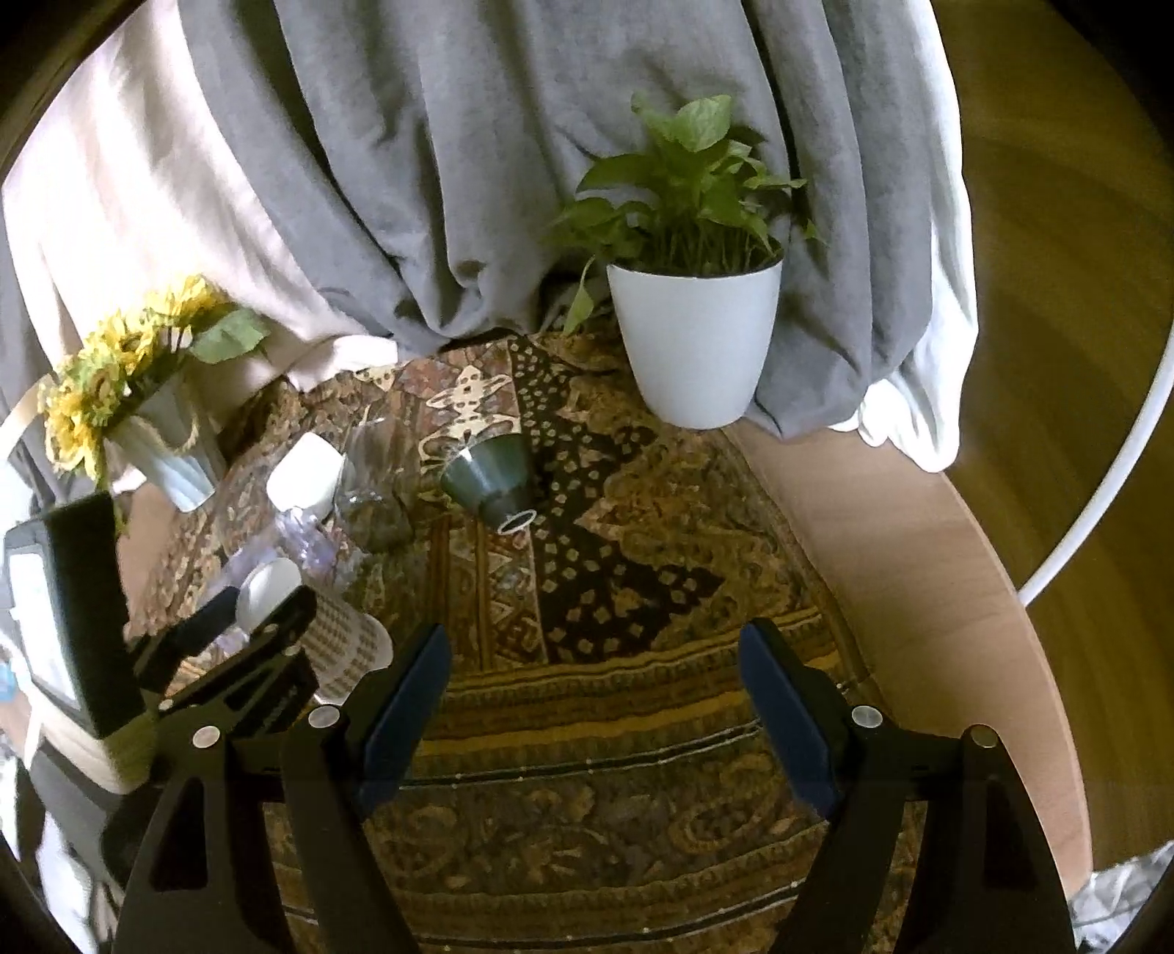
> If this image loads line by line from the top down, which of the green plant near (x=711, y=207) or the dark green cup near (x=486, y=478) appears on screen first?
the green plant
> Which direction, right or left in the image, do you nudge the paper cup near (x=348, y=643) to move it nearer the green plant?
right
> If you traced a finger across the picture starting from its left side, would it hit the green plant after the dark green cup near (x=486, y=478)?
yes
